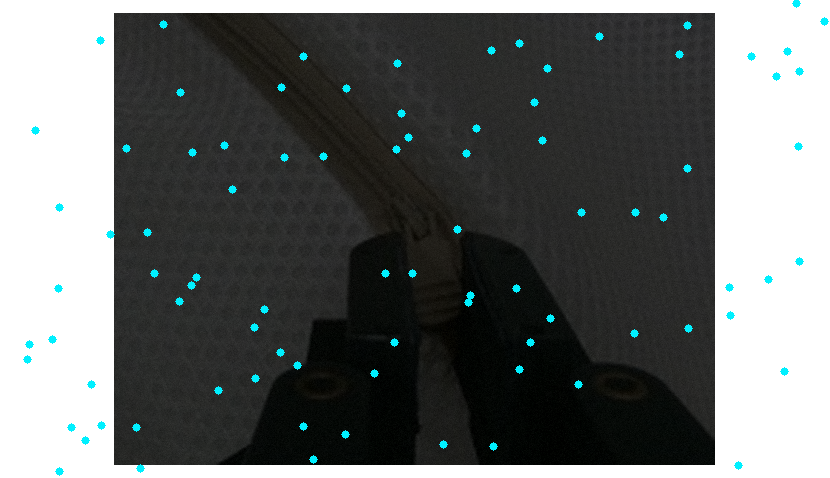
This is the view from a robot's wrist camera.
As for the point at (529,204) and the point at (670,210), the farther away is the point at (670,210).
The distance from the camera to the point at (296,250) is 10.2 cm.
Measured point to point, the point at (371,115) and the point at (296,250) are 2.7 cm apart.
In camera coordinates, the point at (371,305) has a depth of 8.0 cm.
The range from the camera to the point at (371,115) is 10.9 cm.
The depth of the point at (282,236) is 10.2 cm.
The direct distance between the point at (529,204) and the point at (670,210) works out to 4.6 cm.
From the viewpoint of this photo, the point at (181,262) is 10.6 cm away.
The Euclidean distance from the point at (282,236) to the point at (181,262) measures 1.9 cm.
